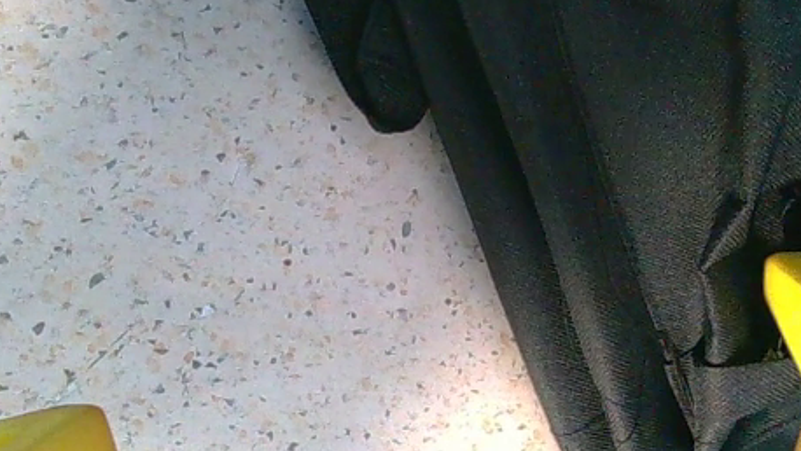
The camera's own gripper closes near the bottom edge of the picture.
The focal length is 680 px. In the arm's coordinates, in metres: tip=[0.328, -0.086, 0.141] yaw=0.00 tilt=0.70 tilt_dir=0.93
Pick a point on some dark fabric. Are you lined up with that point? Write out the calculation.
Dark fabric: at (677, 6)
Where the gripper would land if lowered straight down: (262, 335)
Offset right in the image ≈ 0.081 m
Offset up in the image ≈ 0.088 m
Image right, in the arm's axes = (cos(yaw), sin(yaw)) = (cos(0.00), sin(0.00)) = (1.000, 0.000)
Image up, in the arm's axes = (-sin(yaw), cos(yaw)) = (0.000, 1.000)
Move = offset right * image right + offset up * image up = 0.081 * (1.000, 0.000) + 0.088 * (0.000, 1.000) = (0.081, 0.088) m
New position = tip + move = (0.328, -0.086) + (0.081, 0.088) = (0.409, 0.002) m
Distance to move = sqrt(0.081^2 + 0.088^2) = 0.120 m
Lined up (within 0.02 m)? 0.120 >= 0.02, so no
